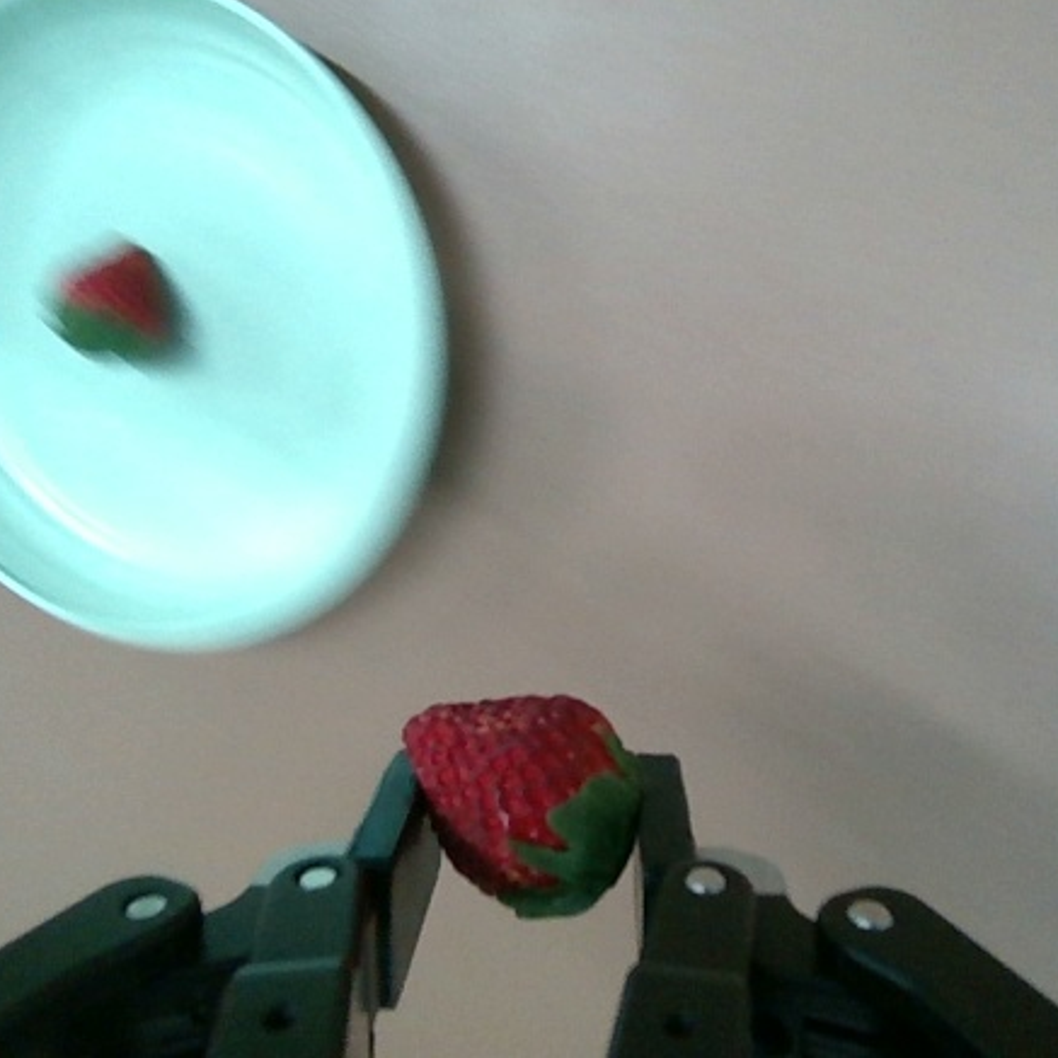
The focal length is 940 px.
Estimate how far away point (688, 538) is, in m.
0.29
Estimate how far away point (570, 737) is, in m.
0.14
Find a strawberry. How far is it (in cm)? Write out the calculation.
Location: (516, 790)
Edge pixels: (515, 699), (536, 916)
Size in the image = sqrt((536 - 515)^2 + (916 - 699)^2) = 218 px
Actual size: about 3.0 cm
Distance = focal length * actual size / size in the image = 940 * 3.0 / 218 = 12.9 cm
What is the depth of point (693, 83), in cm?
25.9
